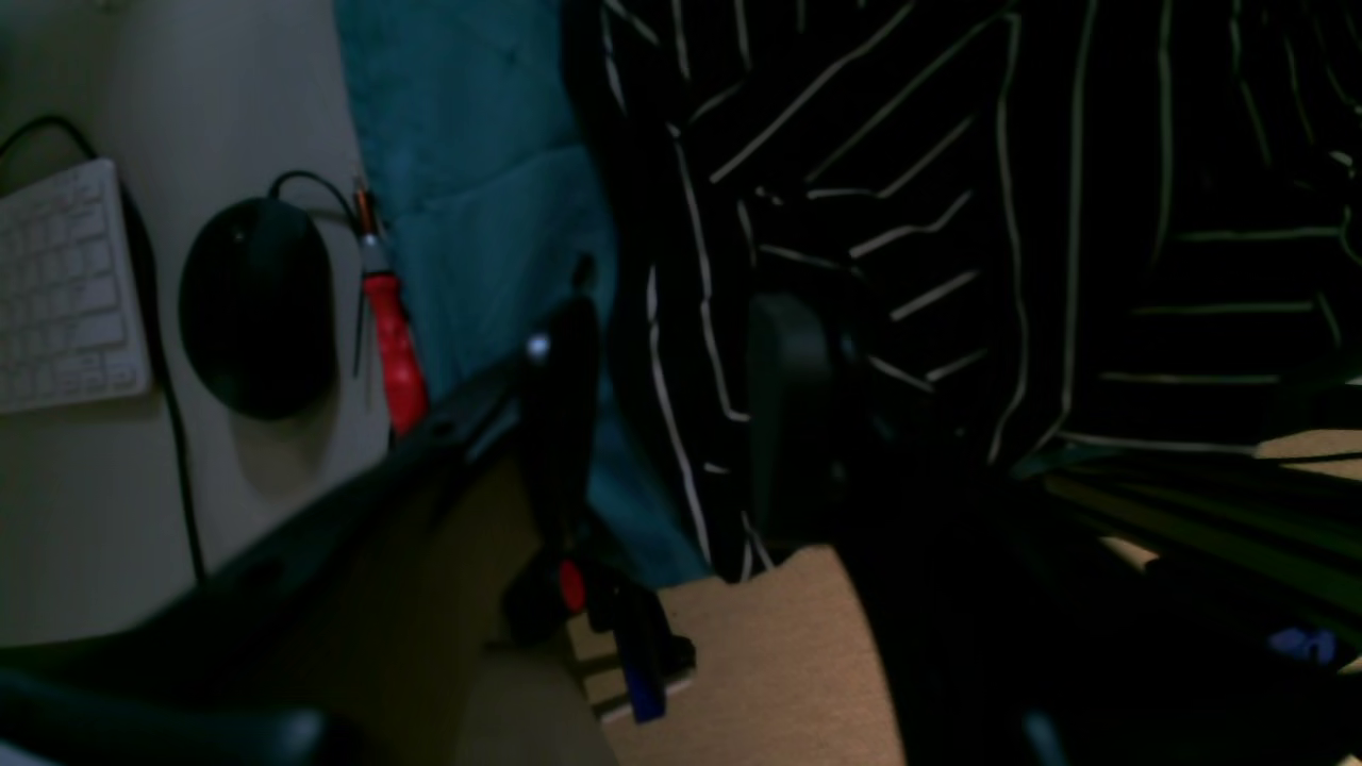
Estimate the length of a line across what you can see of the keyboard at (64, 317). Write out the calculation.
True size ≈ 12.0 cm
Endpoints: (45, 180), (77, 403)
Apparent size = √((77 − 45)² + (403 − 180)²) = 225 px
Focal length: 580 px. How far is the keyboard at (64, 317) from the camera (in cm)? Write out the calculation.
Depth = focal length × true size / apparent size = 580 × 12.0 / 225 = 30.9 cm
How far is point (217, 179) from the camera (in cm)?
30.2
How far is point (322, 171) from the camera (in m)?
0.29
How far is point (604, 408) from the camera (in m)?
0.27
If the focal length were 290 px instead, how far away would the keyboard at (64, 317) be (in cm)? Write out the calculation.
Depth = focal length × true size / apparent size = 290 × 12.0 / 225 = 15.5 cm
